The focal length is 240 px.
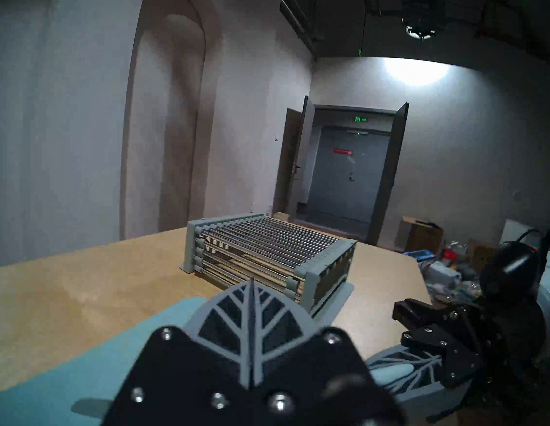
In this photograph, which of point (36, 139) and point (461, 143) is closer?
point (36, 139)

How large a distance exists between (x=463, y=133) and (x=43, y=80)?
4669 millimetres

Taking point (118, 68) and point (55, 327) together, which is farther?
point (118, 68)

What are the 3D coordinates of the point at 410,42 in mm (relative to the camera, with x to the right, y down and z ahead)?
(2284, -2822, 3513)

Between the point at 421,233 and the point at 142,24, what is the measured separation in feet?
11.780

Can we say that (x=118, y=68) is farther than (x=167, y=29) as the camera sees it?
No

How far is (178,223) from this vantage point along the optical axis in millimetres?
2071

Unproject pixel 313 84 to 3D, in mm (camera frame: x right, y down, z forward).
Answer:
(717, -2341, 4233)

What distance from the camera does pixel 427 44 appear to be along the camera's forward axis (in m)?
3.398

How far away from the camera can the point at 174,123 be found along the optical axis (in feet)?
5.965

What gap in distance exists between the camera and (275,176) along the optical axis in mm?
3721

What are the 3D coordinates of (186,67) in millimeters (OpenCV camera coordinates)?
(-705, -1189, 1793)

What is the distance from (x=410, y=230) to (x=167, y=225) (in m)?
3.034

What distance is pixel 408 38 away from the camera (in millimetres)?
3519

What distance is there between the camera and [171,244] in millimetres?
495

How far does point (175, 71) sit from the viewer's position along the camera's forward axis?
1708mm

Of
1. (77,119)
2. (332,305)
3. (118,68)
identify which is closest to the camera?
(332,305)

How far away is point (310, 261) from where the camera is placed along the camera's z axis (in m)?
0.316

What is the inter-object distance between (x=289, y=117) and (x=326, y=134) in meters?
2.306

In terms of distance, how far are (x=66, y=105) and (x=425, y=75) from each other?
4.511 m

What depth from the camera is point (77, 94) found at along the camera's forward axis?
0.989 m

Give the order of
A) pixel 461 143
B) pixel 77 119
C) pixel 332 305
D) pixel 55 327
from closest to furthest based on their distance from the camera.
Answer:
1. pixel 55 327
2. pixel 332 305
3. pixel 77 119
4. pixel 461 143

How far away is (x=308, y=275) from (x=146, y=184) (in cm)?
177.2
